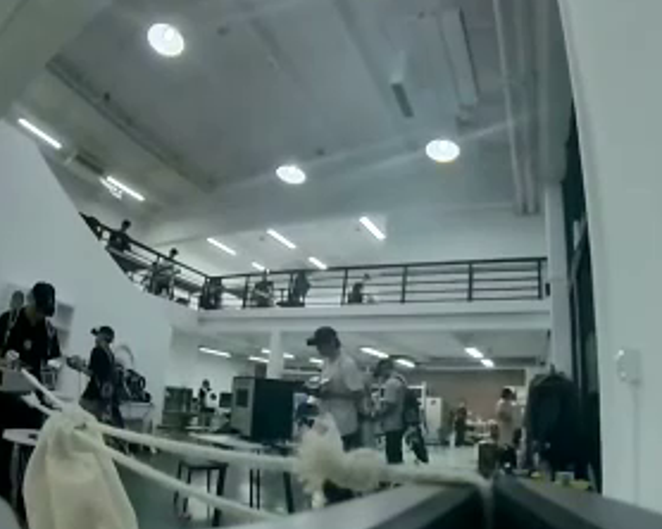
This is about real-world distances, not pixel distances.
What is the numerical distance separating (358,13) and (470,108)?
7.094ft

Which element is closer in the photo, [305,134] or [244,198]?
[305,134]

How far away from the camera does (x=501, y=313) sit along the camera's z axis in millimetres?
5659

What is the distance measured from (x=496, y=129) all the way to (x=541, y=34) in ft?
8.151

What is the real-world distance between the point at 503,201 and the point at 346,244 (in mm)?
3557

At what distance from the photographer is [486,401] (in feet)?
21.024

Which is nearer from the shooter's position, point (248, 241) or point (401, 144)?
point (401, 144)

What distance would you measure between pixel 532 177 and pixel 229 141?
604.4 centimetres

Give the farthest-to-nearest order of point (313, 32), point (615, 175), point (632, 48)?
point (313, 32) > point (615, 175) > point (632, 48)

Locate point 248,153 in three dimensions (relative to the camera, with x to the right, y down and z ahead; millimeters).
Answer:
(-1799, -2301, 8086)

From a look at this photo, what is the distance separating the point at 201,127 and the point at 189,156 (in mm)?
1126

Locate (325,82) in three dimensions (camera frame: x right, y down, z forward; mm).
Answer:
(-256, -3000, 6027)

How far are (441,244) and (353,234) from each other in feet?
6.802

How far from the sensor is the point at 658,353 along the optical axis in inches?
19.41

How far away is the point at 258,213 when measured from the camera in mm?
9096

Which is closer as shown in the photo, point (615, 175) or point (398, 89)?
point (615, 175)

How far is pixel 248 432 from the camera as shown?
275.9cm

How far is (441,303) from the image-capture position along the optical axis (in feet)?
20.563

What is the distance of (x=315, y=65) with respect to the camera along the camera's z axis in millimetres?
5751

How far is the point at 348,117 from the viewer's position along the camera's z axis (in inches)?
259.25

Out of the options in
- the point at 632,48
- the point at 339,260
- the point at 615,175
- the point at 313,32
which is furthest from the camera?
the point at 339,260

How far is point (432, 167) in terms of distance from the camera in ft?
22.407

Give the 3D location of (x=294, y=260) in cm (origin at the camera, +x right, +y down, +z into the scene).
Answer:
(-85.8, -8.4, 893.0)
